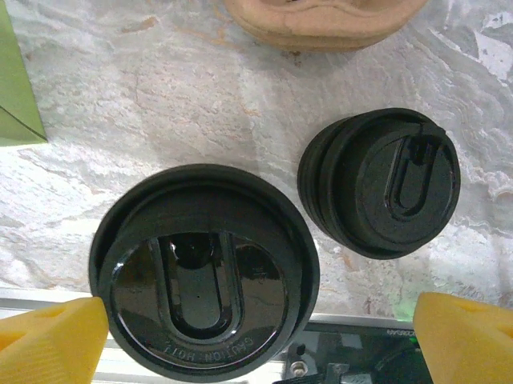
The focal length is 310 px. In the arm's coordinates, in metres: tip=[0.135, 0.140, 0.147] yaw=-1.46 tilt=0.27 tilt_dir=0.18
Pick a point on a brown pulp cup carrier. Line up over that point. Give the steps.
Brown pulp cup carrier: at (321, 26)
Spot straight below the gripper: (261, 285)
Error right in the image ≈ 0.028 m
Error up in the image ≈ 0.099 m
Image right, in the arm's axes = (cos(yaw), sin(yaw)) = (cos(-1.46), sin(-1.46)) = (0.111, -0.994)
Image up, in the arm's axes = (-sin(yaw), cos(yaw)) = (0.994, 0.111)
Move = error right * image right + error up * image up = 0.028 * (0.111, -0.994) + 0.099 * (0.994, 0.111) = (0.102, -0.017) m
Target = tip + move = (0.135, 0.140) + (0.102, -0.017) = (0.237, 0.123) m
Distance to move = sqrt(0.102^2 + (-0.017)^2) = 0.103 m
Already lined up (within 0.02 m)? 0.103 >= 0.02, so no
